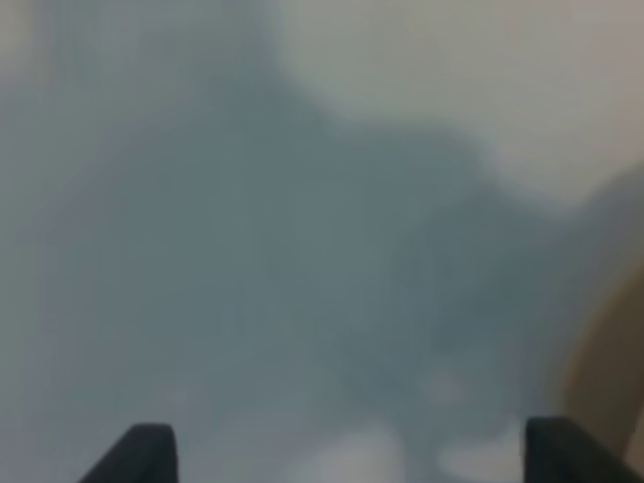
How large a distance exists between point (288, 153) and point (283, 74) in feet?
0.056

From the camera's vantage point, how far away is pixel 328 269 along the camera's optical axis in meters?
0.184

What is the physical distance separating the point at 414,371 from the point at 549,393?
0.090ft

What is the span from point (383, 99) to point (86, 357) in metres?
0.084

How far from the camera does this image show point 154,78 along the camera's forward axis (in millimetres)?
190

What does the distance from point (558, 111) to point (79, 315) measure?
110 millimetres

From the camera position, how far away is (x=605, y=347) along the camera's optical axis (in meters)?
0.179

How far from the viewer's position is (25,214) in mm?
192

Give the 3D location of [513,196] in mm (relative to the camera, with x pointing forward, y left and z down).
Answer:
(181, -40, -9)

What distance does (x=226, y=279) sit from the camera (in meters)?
0.187

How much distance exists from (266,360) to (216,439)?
20 millimetres

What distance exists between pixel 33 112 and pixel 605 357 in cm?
13.3

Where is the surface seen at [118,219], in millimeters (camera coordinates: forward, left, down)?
(190, 44, -5)

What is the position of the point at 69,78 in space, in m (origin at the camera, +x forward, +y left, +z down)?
(0.192, 0.055, -0.036)

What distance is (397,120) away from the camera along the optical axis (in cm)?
18.4

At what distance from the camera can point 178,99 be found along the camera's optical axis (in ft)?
0.621

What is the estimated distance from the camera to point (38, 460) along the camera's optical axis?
190 millimetres

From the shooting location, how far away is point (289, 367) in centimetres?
18.4
